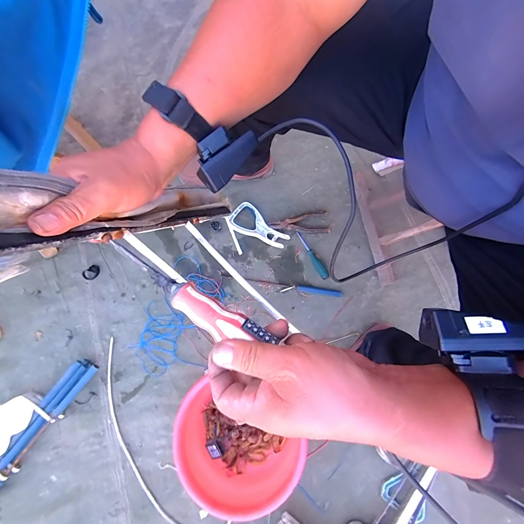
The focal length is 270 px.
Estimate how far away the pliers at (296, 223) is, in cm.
73.2
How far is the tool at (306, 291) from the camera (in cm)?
71.6
